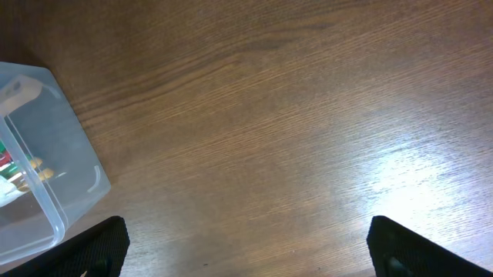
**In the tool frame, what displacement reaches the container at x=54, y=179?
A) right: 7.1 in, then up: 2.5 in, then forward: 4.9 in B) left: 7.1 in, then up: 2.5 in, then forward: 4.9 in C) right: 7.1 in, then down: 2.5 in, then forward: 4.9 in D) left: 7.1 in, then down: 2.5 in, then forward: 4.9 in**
D

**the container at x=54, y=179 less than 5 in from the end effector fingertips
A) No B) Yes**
A

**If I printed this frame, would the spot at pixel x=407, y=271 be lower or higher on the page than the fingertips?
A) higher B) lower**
B

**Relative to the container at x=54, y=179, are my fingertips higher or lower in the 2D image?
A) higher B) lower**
B

